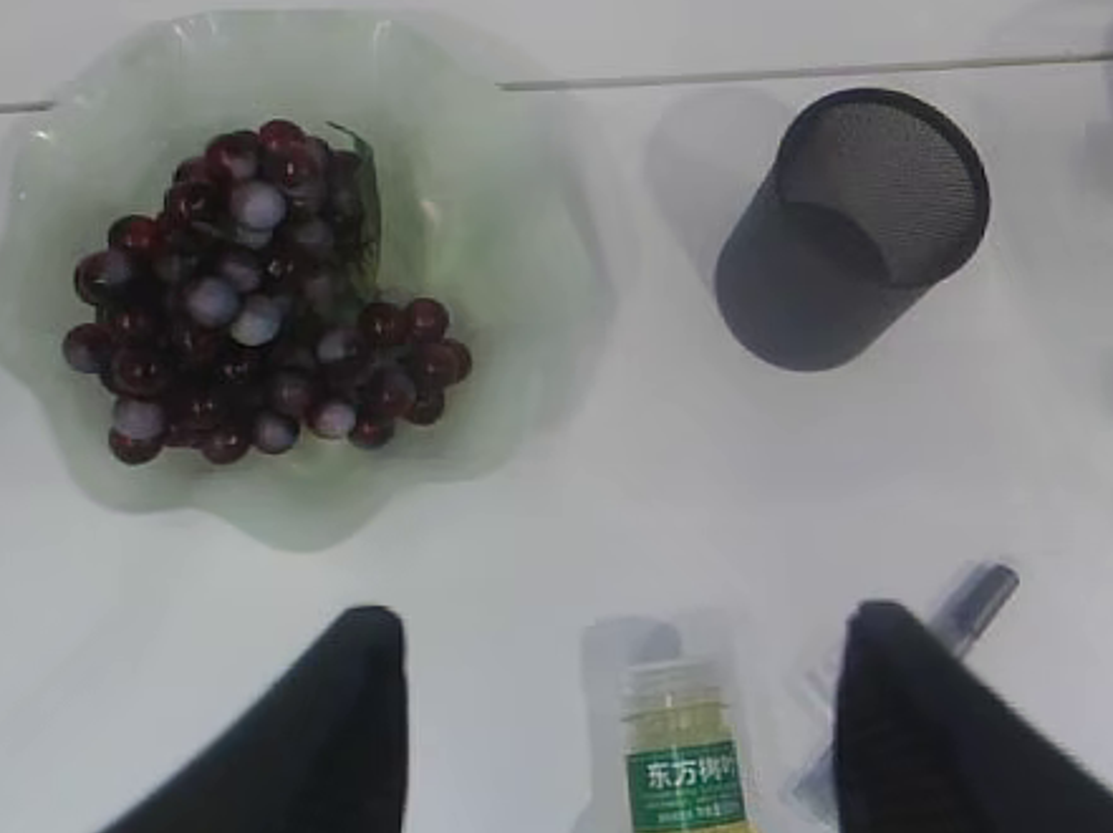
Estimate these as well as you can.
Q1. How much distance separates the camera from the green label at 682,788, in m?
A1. 0.435m or so.

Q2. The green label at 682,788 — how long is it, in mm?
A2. I make the green label at 682,788 about 39mm.

